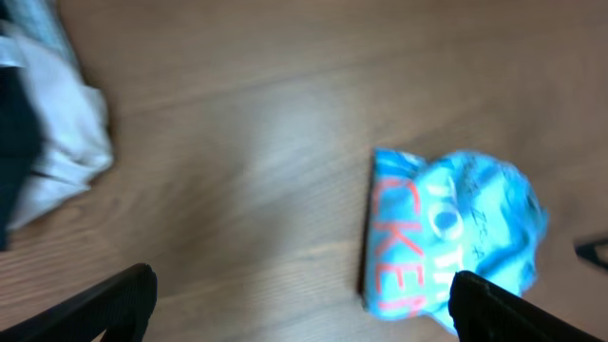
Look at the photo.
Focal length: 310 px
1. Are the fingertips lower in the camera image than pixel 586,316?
no
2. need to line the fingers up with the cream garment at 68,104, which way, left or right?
left
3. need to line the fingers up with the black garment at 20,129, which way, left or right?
left
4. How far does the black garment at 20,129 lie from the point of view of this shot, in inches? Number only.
9.9
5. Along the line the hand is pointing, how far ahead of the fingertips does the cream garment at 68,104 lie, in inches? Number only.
7.6
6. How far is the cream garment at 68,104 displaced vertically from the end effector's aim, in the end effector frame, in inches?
up 0.3
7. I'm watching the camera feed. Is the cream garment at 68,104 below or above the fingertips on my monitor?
above
